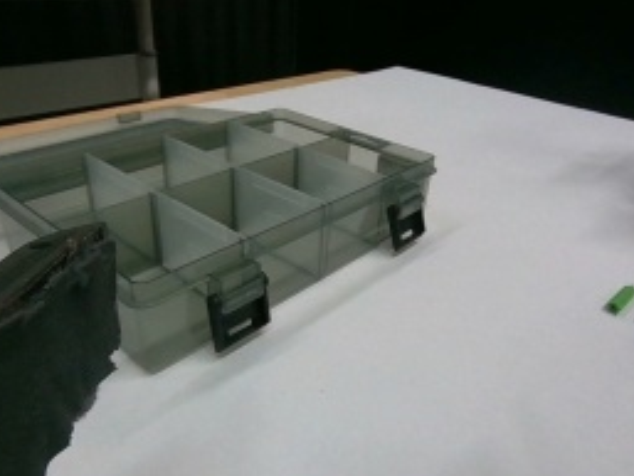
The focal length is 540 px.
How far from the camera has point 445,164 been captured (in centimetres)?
41.3

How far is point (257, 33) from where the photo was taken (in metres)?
2.321

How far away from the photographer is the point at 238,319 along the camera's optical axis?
21.4 centimetres

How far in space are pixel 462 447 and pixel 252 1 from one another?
2.334 m

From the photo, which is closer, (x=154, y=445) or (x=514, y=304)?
(x=154, y=445)

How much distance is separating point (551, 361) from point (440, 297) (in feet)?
0.187

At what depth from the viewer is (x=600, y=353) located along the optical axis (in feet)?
0.747

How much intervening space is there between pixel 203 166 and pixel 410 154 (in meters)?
0.121

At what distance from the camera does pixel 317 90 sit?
23.36 inches

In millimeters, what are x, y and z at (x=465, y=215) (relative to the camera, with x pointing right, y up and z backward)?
(94, 14, -337)

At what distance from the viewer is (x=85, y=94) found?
1835 millimetres

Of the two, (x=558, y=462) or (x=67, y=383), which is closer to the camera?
(x=67, y=383)

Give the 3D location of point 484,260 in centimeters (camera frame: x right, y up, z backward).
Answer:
(9.1, -1.2, -29.0)

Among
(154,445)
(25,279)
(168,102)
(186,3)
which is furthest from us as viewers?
(186,3)

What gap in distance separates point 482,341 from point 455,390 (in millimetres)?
35

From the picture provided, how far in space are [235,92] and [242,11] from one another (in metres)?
1.780

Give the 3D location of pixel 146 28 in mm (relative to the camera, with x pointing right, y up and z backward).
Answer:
(-565, 698, -1774)

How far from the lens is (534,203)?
35.8 cm

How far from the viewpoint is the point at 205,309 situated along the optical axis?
0.206 metres

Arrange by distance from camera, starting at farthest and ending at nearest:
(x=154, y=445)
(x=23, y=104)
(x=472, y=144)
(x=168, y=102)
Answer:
(x=23, y=104) → (x=168, y=102) → (x=472, y=144) → (x=154, y=445)

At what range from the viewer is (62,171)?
11.10 inches

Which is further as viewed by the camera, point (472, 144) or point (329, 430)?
point (472, 144)

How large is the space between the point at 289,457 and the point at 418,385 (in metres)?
0.058
